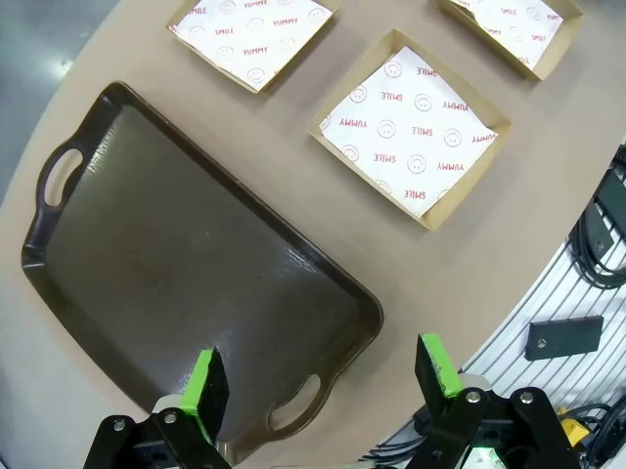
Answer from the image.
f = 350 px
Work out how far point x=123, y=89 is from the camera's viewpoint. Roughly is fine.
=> 13 in
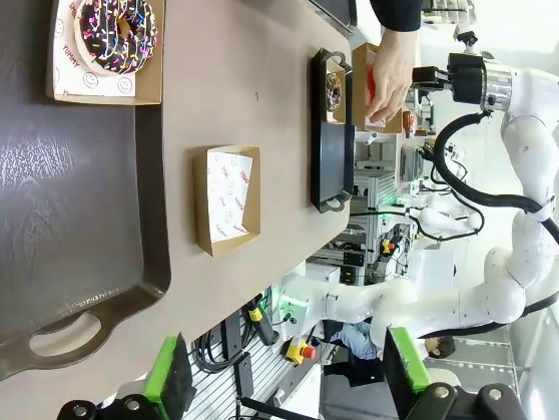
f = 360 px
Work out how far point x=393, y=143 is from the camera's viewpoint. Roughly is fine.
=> 98 in
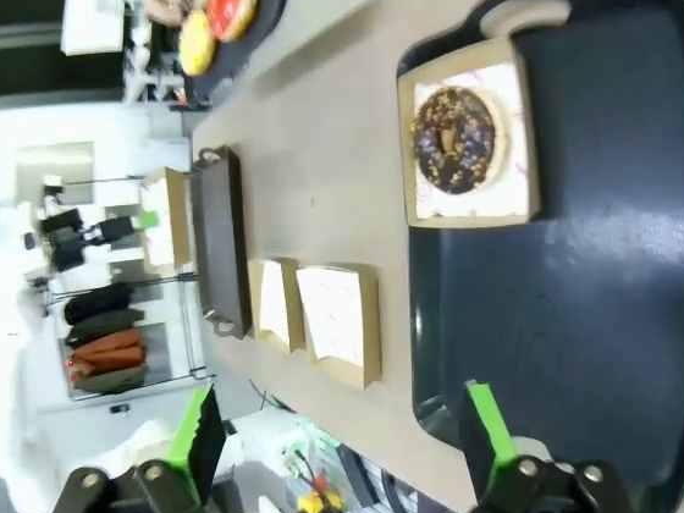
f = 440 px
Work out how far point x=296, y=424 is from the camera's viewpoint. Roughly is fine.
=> 39 in
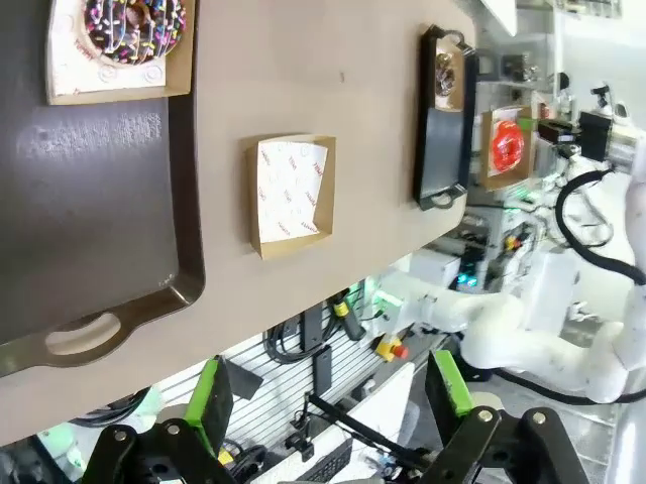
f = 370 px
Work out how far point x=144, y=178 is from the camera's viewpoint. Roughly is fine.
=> 13 in
